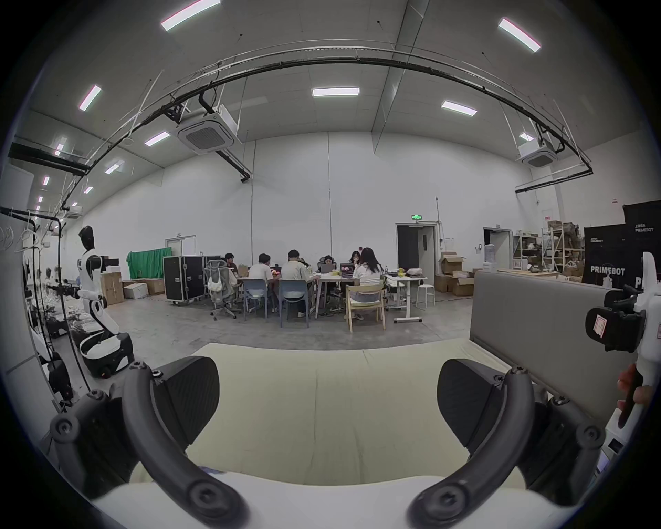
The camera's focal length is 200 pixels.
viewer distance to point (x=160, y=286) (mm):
5386
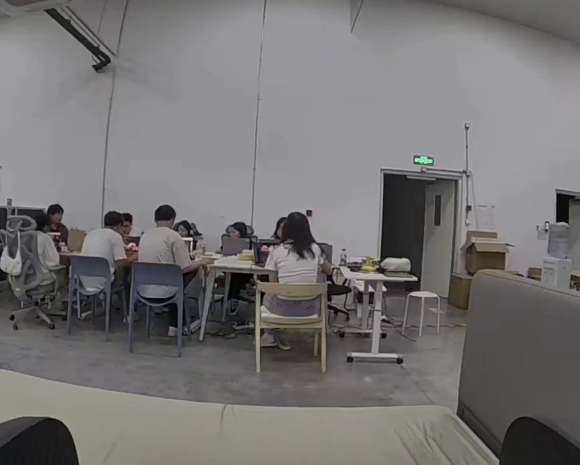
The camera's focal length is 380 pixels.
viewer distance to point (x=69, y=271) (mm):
3642
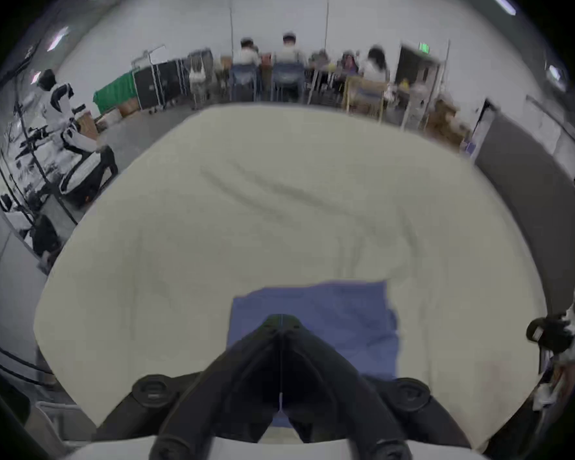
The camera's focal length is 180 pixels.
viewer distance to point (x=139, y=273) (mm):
265
